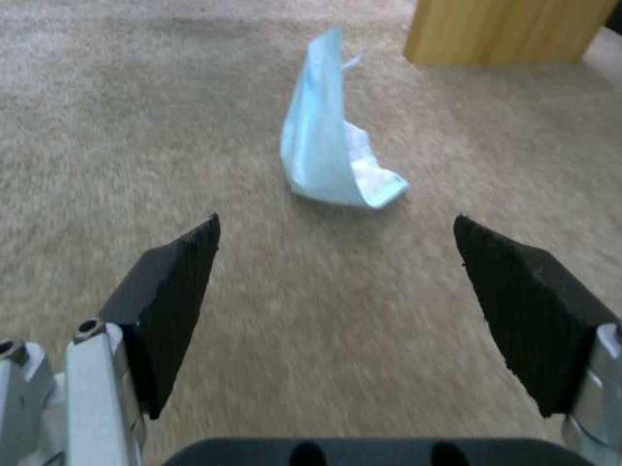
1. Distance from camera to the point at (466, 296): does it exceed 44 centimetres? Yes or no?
No
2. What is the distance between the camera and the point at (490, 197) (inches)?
It's roughly 9.3 inches from the lens.
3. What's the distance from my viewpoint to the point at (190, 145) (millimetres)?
221 millimetres from the camera.
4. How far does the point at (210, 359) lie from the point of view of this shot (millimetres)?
It's 144 millimetres away.
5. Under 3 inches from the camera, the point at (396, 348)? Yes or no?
No
